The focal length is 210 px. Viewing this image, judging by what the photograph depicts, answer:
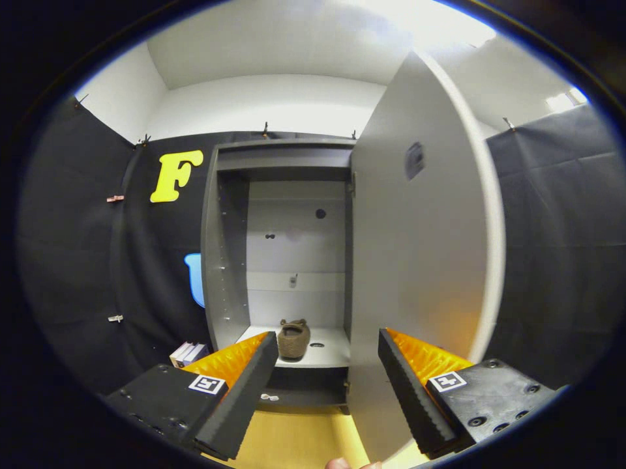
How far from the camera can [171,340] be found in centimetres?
71.7

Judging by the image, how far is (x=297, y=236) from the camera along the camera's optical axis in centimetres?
74.0

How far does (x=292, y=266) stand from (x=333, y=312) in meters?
0.246

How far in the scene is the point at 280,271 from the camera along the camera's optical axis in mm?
724

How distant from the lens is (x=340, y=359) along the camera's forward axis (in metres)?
0.477

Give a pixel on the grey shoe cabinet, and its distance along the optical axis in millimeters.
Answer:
(220,261), 545 millimeters

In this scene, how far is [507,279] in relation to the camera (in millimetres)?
582

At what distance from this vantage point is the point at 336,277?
28.73 inches

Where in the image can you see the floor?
(298, 443)

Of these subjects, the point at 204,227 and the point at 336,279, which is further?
the point at 336,279

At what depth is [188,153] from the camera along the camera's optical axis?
85.3 cm

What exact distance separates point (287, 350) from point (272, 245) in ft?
1.340

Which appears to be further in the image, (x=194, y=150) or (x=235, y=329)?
(x=194, y=150)

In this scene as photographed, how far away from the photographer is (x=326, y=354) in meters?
0.514

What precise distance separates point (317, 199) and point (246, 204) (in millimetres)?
262

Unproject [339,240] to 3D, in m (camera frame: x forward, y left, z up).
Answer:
(0.744, -0.094, -0.022)

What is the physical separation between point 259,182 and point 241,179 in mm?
101

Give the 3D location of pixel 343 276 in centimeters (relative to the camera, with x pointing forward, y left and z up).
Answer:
(73.2, -10.9, -17.2)
